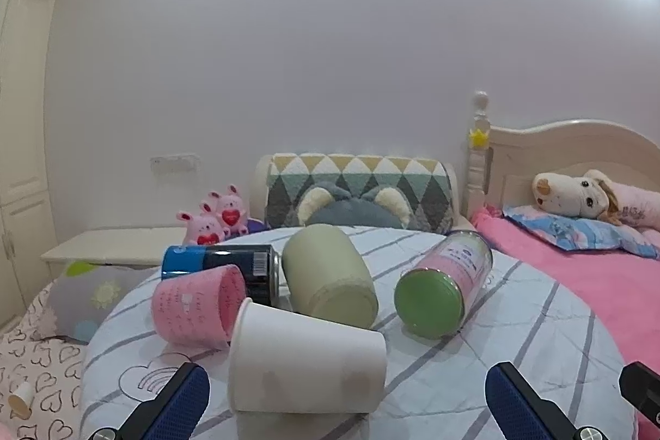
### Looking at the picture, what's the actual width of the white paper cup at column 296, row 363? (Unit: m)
The real width of the white paper cup at column 296, row 363 is roughly 0.056 m.

